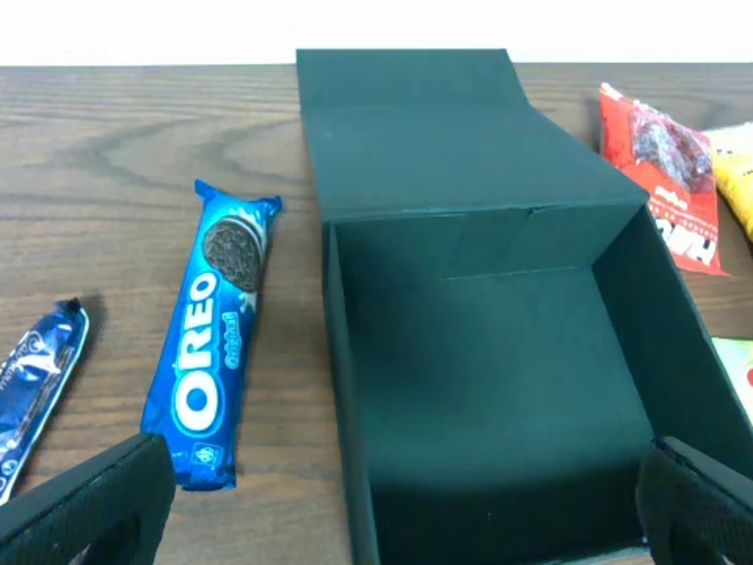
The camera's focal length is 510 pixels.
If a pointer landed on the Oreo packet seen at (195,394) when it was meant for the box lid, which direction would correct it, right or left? right
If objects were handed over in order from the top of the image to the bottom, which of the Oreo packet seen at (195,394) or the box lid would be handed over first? the box lid
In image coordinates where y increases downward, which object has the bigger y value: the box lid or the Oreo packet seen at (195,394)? the Oreo packet
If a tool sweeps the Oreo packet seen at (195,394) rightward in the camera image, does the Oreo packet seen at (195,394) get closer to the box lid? yes
